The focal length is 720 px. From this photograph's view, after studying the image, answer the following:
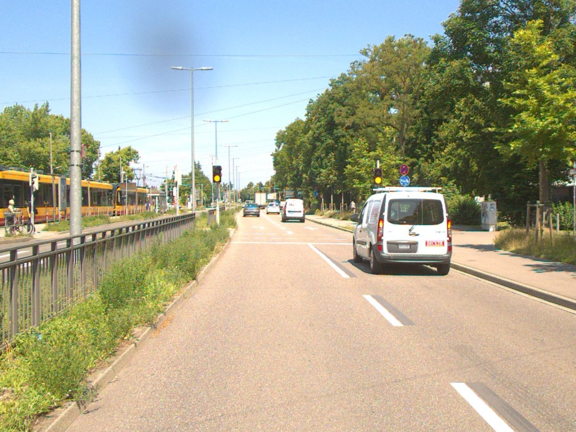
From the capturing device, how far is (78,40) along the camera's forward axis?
10695 mm

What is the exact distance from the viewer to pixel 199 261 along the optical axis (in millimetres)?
15679

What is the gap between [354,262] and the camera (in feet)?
62.3

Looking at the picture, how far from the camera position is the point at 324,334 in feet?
27.8

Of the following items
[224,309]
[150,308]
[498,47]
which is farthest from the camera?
[498,47]

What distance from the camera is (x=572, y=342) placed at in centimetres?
795

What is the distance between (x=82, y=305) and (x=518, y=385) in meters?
5.02

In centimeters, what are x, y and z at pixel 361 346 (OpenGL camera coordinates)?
(79, -134, -774)

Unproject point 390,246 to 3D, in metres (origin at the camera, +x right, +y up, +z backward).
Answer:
(2.18, -0.62, -15.29)

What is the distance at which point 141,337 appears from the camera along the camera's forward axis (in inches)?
303

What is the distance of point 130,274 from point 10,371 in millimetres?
3902

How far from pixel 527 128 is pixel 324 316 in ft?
41.9

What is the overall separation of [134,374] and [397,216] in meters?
10.1

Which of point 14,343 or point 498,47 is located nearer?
point 14,343

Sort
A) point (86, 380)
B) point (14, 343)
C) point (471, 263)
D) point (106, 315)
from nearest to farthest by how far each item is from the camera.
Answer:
1. point (86, 380)
2. point (14, 343)
3. point (106, 315)
4. point (471, 263)

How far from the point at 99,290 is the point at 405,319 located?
4.30m

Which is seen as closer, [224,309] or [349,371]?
[349,371]

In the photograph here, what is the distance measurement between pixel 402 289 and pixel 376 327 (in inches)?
163

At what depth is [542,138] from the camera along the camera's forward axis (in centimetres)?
2054

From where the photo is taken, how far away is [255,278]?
47.7 feet

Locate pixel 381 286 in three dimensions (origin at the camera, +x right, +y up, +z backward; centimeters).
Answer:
(176, -126, -1348)

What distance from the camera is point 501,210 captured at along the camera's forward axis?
36856 millimetres

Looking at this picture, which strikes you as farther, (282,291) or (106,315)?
(282,291)
